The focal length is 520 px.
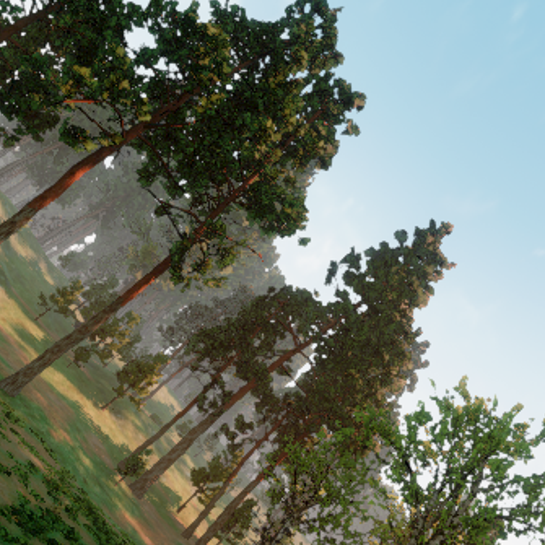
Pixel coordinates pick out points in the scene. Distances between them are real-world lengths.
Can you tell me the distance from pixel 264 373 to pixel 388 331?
1320 cm

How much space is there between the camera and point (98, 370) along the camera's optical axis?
70.9 metres

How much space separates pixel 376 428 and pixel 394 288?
22.6 meters

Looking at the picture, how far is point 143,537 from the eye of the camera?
39.1m

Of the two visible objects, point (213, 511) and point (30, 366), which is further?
point (213, 511)

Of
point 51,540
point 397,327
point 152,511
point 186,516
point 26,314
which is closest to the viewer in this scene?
point 51,540

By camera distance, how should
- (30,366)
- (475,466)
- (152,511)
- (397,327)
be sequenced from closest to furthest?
(475,466) → (30,366) → (152,511) → (397,327)

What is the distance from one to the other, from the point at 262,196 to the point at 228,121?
6912 millimetres

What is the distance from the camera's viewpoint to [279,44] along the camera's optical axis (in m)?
39.8

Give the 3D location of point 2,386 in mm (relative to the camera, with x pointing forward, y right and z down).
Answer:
(37173, -17161, 7654)

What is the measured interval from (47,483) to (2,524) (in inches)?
376

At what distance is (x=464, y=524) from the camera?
30.4 metres

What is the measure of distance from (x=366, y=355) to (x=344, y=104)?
23.6 m

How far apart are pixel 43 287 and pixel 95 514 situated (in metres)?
56.2

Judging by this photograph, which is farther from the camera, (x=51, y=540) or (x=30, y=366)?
(x=30, y=366)

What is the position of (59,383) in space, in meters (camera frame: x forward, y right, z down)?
(53.19, -19.63, 10.80)

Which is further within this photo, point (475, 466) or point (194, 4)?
point (194, 4)

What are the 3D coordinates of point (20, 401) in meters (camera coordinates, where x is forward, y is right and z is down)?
(38.15, -16.56, 8.89)

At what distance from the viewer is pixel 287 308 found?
55.9 meters

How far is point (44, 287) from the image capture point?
80115 millimetres

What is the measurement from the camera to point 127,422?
62589 millimetres

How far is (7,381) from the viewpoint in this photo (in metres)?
37.4

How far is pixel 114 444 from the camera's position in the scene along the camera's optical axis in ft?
176
